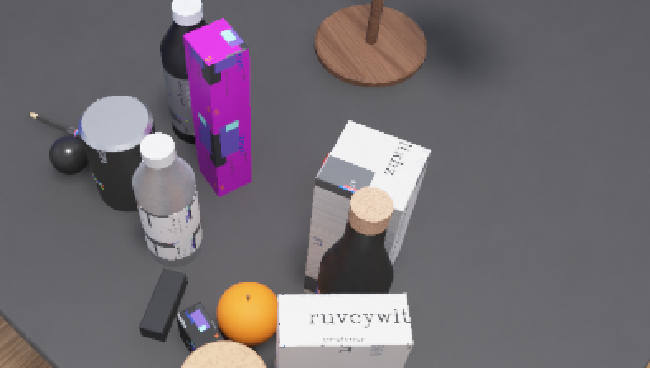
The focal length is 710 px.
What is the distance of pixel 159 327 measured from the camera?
655mm

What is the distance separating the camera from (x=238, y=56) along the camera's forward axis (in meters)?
0.637

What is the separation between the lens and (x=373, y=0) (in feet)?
2.854

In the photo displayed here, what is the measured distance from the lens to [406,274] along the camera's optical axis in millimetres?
737

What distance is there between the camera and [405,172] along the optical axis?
57.2 centimetres

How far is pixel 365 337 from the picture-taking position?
0.490 m

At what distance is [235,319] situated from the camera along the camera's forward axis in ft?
2.082

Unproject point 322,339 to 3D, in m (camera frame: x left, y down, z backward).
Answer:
(0.002, 0.109, -0.487)

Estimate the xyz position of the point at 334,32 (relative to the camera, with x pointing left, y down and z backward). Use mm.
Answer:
(-9, -190, -929)

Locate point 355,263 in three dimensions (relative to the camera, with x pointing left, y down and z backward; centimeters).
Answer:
(-2.2, 6.1, -53.6)

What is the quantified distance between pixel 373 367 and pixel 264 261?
9.48 inches

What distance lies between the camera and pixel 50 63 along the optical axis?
2.895ft

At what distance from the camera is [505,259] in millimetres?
757
